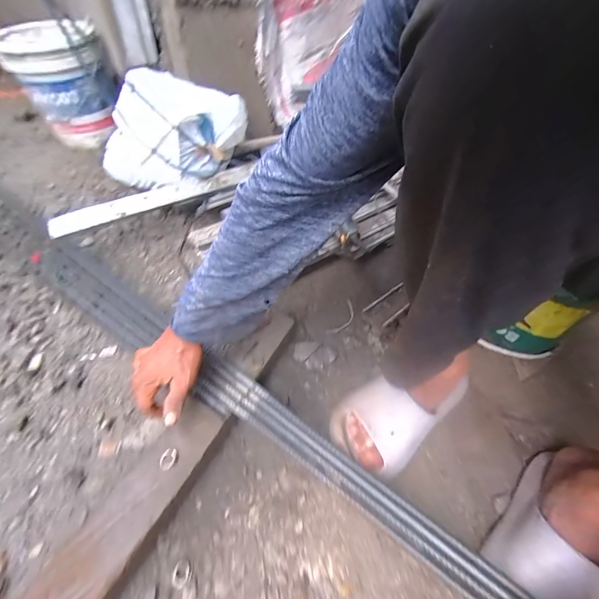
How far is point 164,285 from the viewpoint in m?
0.697

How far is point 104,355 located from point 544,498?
28.96 inches

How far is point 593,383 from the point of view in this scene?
55.3 centimetres

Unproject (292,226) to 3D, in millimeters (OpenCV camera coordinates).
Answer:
(-9, -88, 356)

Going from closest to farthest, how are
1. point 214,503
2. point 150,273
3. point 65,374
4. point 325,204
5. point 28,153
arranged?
point 325,204, point 214,503, point 65,374, point 150,273, point 28,153

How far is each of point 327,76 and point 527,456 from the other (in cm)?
60.5

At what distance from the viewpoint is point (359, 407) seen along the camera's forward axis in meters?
0.472

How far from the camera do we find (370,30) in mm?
194

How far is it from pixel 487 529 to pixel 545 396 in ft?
0.886

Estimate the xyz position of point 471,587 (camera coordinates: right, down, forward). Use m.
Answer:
(0.181, 0.304, 0.310)

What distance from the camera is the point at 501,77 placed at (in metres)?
0.141

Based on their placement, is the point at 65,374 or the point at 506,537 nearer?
the point at 506,537

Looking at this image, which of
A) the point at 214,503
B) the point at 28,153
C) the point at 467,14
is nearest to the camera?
the point at 467,14

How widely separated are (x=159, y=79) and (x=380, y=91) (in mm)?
813

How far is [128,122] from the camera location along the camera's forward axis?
75.9 centimetres

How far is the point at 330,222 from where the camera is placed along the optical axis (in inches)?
14.08

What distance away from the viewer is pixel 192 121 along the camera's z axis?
0.724 meters

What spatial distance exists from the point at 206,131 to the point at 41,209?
1.764 feet

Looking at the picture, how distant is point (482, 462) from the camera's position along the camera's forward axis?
468mm

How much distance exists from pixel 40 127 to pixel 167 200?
3.318 ft

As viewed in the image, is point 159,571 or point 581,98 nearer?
point 581,98

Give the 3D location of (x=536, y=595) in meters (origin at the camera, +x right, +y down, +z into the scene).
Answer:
(0.267, 0.332, 0.330)

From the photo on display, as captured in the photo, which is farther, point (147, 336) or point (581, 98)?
point (147, 336)
